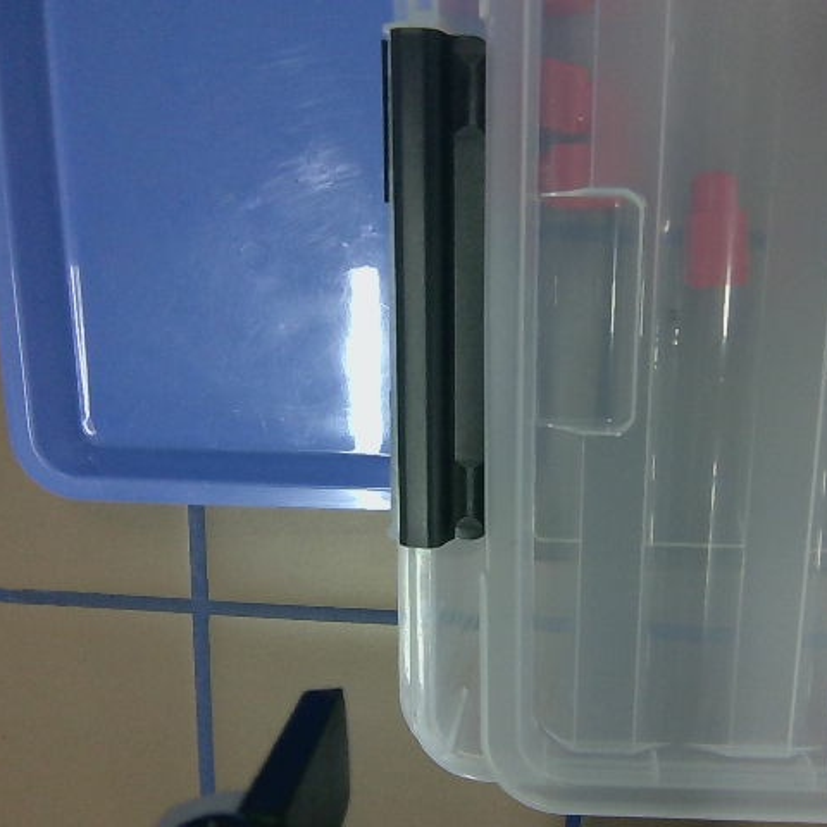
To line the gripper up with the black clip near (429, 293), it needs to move 45 mm left.
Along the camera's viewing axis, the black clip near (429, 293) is 268 mm out.
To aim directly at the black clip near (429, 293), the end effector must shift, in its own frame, up.
